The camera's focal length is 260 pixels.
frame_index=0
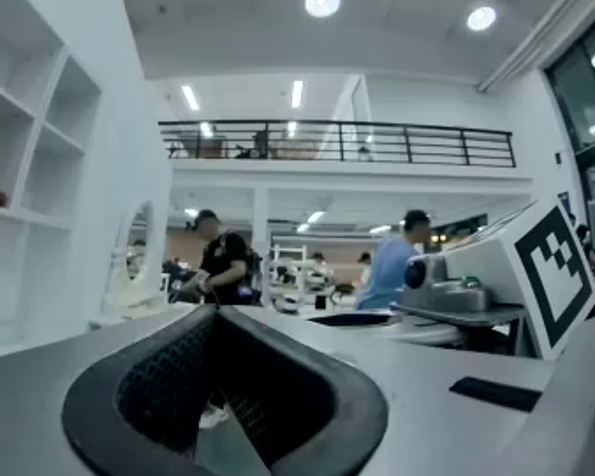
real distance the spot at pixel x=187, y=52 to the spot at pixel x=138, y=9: 4.1 feet
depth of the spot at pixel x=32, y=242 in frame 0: 2.4 feet
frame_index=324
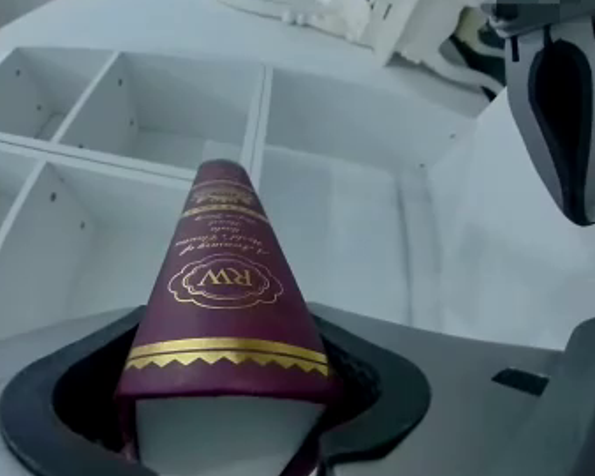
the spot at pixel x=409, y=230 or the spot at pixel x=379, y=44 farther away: The spot at pixel x=379, y=44
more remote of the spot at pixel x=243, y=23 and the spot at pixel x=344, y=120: The spot at pixel x=243, y=23
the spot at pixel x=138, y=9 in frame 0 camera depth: 9.9 feet
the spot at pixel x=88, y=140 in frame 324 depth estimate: 1.2 feet
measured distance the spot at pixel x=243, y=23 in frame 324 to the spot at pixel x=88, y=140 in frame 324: 3.0 feet
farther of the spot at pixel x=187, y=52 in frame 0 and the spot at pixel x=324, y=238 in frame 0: The spot at pixel x=324, y=238 in frame 0
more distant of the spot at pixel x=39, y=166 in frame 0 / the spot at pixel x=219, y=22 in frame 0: The spot at pixel x=219, y=22 in frame 0
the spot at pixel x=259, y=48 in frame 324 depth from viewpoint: 2.8 feet
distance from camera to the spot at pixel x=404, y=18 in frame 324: 2.8 feet
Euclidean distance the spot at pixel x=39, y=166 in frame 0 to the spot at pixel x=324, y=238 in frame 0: 19.4 feet
